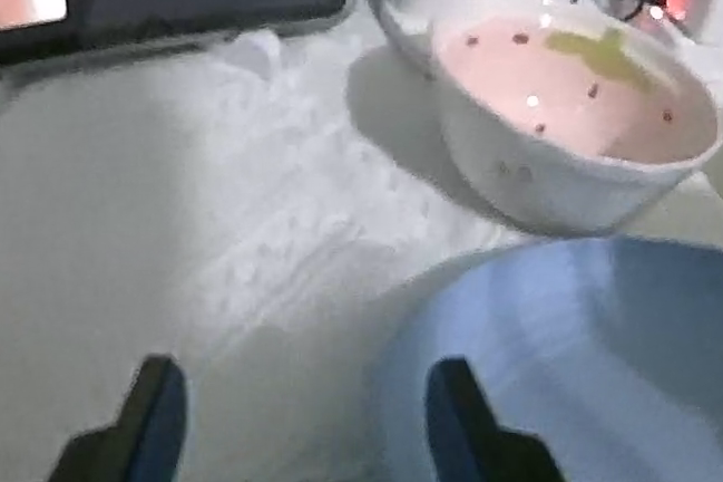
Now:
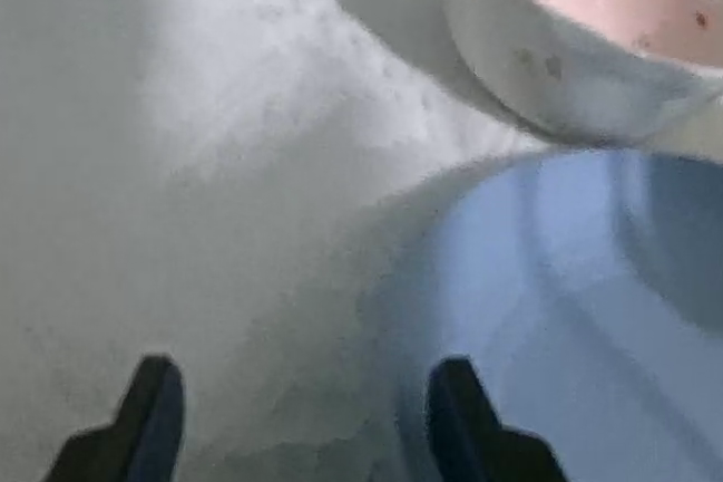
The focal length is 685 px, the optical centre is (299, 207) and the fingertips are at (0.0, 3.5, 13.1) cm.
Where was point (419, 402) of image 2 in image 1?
[417, 421]
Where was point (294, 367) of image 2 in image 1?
[311, 423]
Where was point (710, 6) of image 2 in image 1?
[675, 103]
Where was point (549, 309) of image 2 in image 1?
[525, 373]
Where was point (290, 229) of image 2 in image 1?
[308, 313]
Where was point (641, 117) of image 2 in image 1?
[604, 211]
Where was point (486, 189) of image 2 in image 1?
[472, 274]
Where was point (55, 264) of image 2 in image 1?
[118, 340]
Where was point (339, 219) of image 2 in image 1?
[350, 305]
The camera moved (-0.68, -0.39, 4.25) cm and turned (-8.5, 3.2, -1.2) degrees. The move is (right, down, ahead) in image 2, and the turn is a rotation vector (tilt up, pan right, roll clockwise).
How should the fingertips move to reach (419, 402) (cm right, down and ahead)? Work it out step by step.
In image 1: (417, 421)
Lens distortion: too large to triangulate
Estimated depth ≈ 12.3 cm
Right of the camera = (x - centre x) * depth / focal length = (419 - 299) * 12.3 / 685 = 2.2 cm
Down from the camera = (y - centre y) * depth / focal length = (402 - 207) * 12.3 / 685 = 3.5 cm
Offset = (right, down, depth) - fingertips = (2.2, 3.5, 12.3) - (0.0, 3.5, 13.1) = (2.2, 0.0, -0.8) cm
If I closed now, would that point be between the fingertips? maybe
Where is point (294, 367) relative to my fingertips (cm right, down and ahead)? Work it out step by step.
In image 1: (311, 423)
Lens distortion: too large to triangulate
Estimated depth ≈ 15.4 cm
Right of the camera = (x - centre x) * depth / focal length = (294 - 299) * 15.4 / 685 = -0.1 cm
Down from the camera = (y - centre y) * depth / focal length = (367 - 207) * 15.4 / 685 = 3.6 cm
Offset = (right, down, depth) - fingertips = (-0.1, 3.6, 15.4) - (0.0, 3.5, 13.1) = (-0.1, 0.1, 2.3) cm
If I closed now, would that point be between the fingertips? no
